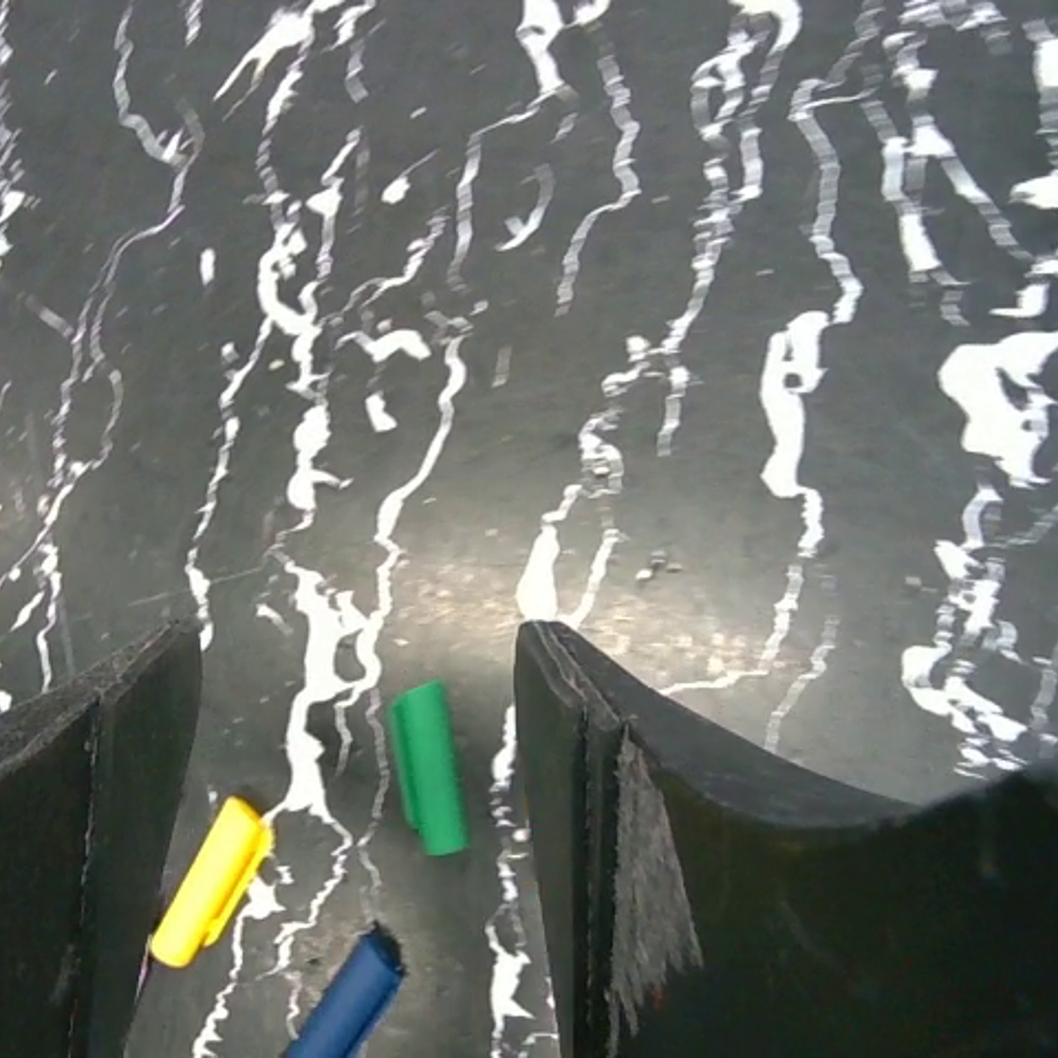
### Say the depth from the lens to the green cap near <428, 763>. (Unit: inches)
8.4 inches

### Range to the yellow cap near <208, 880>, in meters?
0.215 meters

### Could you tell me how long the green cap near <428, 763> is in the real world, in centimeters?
4.0 centimeters

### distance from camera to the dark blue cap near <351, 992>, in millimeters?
207 millimeters

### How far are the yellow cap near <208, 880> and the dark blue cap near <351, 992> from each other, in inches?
1.7 inches

